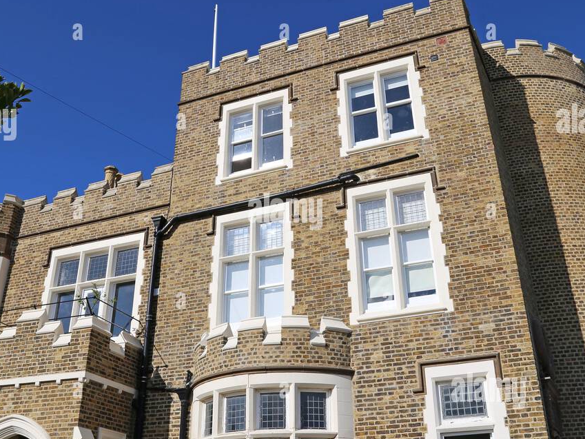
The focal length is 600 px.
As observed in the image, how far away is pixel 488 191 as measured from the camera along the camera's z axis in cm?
1124

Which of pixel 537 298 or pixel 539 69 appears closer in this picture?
pixel 537 298

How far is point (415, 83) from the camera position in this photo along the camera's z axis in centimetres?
1305

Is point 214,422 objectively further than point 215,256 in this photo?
No

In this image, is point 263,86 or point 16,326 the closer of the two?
point 16,326

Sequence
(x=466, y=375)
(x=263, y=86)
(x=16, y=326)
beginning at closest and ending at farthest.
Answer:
1. (x=466, y=375)
2. (x=16, y=326)
3. (x=263, y=86)

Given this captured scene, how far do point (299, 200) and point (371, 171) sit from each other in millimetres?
1623

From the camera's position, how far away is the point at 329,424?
10.00 metres

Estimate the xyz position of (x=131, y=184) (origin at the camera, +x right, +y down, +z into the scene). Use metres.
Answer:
(-4.18, -0.91, 15.52)

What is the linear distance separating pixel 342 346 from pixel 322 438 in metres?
1.64

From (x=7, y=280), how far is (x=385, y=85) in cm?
1086

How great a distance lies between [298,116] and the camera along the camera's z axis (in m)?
13.8

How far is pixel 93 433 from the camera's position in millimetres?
10512

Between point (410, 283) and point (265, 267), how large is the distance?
10.1ft

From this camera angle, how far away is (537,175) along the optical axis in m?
13.4

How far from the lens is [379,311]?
10960 mm

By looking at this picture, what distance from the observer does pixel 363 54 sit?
13.8 m

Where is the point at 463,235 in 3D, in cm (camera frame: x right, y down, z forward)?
(313, 29, 1101)

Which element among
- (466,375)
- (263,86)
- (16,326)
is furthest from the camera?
(263,86)

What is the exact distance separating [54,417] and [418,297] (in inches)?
269

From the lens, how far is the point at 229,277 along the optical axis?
501 inches

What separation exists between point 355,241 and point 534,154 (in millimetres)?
5000

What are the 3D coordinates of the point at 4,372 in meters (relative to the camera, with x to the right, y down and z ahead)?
(-5.46, 2.90, 11.19)
